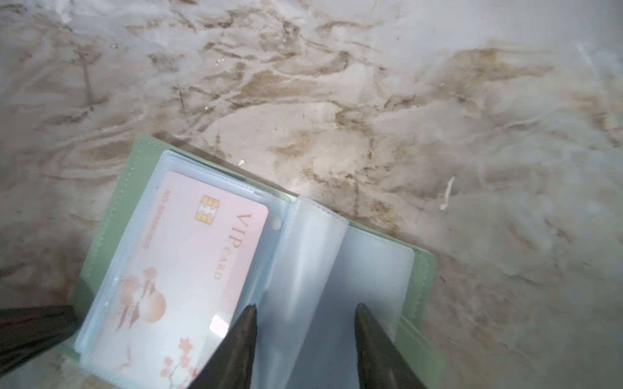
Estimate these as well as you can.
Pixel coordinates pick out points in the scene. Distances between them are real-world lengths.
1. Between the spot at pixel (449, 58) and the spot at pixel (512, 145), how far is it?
2.2 in
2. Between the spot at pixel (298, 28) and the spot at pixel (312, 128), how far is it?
2.3 in
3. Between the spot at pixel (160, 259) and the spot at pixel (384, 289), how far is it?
4.2 in
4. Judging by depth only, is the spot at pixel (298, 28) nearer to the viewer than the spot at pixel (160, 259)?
Nope
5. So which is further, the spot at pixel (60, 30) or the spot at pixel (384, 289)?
The spot at pixel (60, 30)
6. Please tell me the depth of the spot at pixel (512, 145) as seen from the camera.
4.6 in
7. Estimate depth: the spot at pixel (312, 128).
4.7 in
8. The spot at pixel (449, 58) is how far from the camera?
4.9 in
